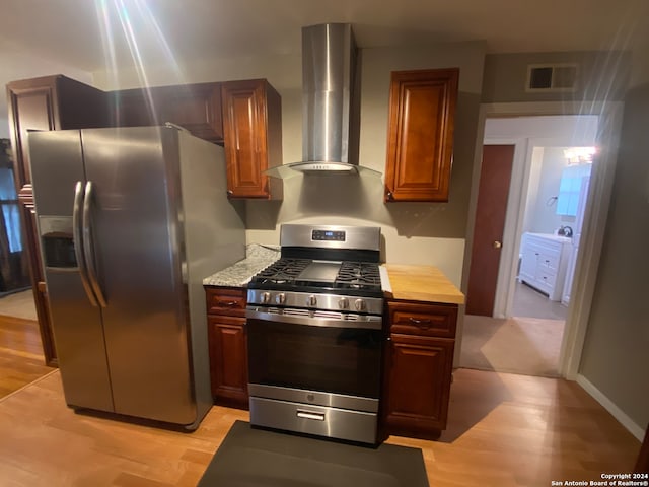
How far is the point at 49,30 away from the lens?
189 cm

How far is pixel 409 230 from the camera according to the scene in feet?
7.39

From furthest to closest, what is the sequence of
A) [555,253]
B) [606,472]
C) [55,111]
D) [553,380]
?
1. [555,253]
2. [553,380]
3. [55,111]
4. [606,472]

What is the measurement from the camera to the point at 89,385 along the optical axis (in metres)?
1.86

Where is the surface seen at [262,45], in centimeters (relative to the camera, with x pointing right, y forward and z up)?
(-48, 209, 151)

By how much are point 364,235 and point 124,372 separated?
190 cm

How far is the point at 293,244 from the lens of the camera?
90.2 inches

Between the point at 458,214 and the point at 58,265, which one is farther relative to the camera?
the point at 458,214

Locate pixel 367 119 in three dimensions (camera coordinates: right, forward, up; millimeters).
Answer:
(340, 2166, 980)

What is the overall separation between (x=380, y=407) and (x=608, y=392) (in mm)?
1816

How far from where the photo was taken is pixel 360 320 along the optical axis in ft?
5.15

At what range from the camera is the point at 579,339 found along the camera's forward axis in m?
2.34

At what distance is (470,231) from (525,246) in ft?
12.2

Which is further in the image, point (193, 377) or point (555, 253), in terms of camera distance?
point (555, 253)

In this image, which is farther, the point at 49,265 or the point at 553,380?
the point at 553,380

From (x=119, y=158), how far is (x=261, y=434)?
1895 millimetres

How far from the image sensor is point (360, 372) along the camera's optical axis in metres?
1.64

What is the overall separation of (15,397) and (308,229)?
102 inches

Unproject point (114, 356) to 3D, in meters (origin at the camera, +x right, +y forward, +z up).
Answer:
(-1.35, 1.77, -0.73)

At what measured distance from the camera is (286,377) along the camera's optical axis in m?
1.74

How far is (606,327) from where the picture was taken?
213cm

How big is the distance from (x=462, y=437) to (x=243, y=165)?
240 centimetres

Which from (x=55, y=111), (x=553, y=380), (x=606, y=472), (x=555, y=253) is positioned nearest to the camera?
(x=606, y=472)
